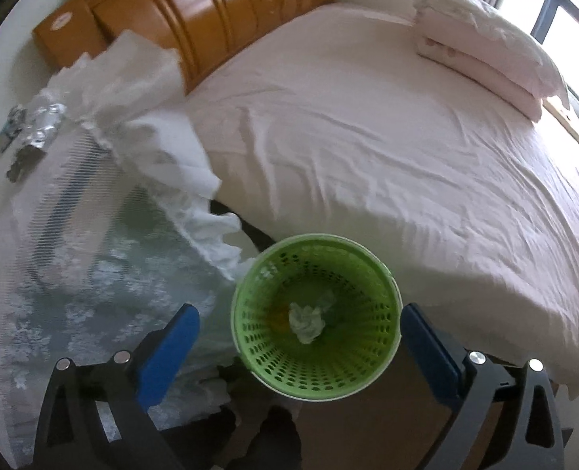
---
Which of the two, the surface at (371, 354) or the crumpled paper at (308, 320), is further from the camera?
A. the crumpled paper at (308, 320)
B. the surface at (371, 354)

A.

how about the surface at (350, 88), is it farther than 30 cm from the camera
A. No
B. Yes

B.

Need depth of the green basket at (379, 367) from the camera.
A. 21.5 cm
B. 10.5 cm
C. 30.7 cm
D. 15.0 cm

C.

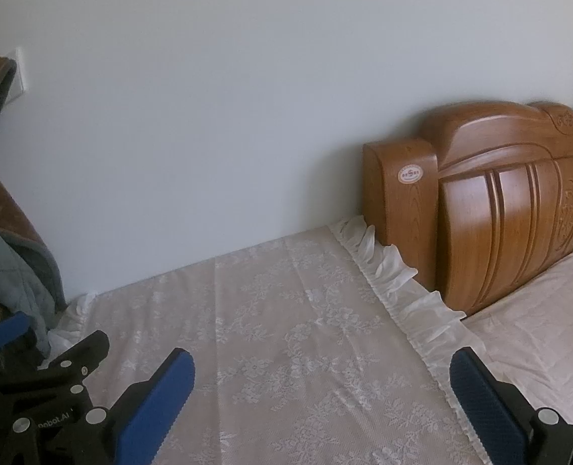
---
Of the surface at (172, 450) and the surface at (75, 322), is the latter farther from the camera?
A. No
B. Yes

B.

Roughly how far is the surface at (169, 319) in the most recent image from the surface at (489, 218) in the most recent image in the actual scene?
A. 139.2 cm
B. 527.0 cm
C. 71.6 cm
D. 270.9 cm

C.

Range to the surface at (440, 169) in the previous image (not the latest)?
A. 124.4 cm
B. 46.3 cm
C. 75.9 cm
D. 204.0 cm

B.

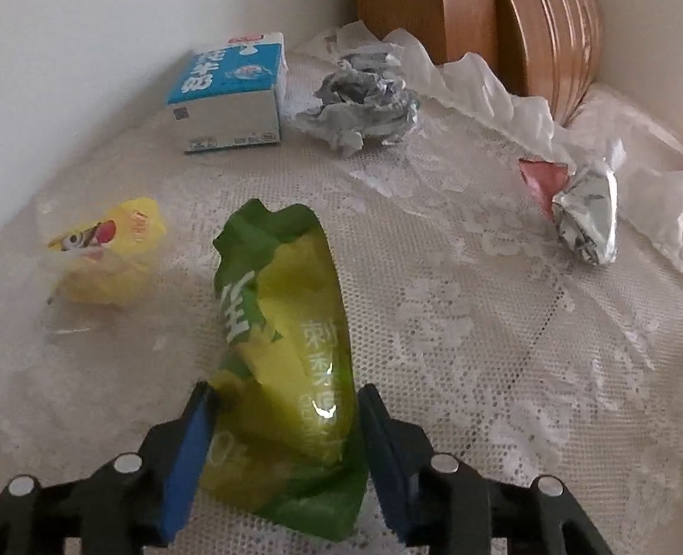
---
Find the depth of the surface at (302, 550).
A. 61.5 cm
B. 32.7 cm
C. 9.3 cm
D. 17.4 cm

C.

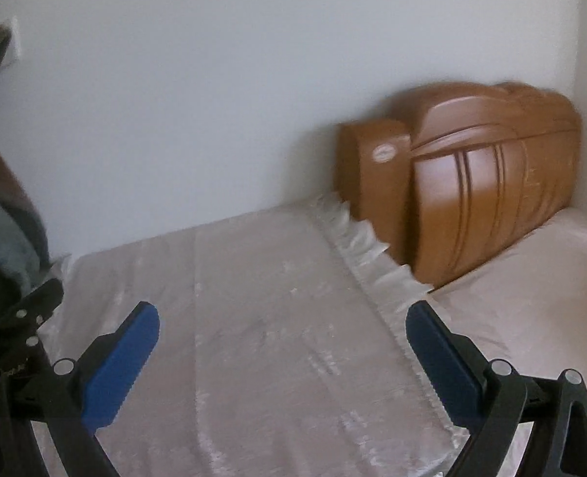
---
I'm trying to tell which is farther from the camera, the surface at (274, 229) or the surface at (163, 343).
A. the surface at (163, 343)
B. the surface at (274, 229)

B.

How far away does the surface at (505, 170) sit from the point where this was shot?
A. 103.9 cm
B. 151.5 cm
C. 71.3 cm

C.

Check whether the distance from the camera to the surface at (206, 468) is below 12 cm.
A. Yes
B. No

B.

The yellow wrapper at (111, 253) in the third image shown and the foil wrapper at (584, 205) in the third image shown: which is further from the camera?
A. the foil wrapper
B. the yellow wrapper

A.

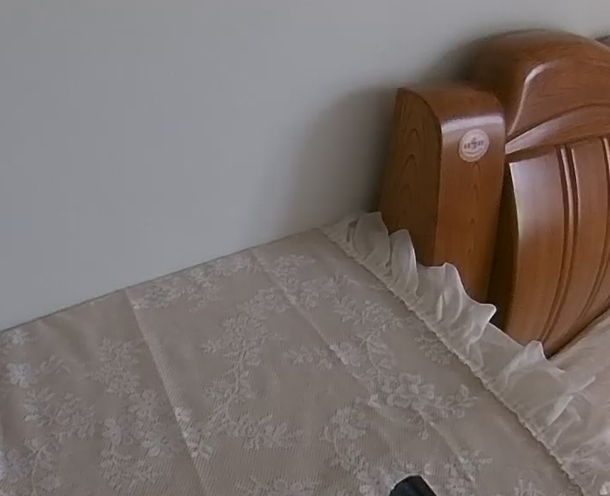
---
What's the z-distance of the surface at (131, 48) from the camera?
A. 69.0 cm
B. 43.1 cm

B.

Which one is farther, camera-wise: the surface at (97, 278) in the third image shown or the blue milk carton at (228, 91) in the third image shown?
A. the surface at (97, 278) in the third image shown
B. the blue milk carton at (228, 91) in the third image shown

B.

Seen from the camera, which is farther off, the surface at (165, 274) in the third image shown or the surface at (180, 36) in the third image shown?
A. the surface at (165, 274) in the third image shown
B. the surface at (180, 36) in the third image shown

B.

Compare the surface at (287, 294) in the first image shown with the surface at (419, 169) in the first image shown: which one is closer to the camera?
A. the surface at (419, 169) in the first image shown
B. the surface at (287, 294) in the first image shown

A.

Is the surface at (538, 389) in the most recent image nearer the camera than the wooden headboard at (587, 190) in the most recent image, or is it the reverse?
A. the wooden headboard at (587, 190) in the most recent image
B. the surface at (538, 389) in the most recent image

B.

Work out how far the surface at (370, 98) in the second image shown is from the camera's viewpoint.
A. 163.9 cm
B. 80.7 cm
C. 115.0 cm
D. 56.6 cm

D.

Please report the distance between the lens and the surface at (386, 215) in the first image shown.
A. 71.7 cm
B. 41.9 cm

B.

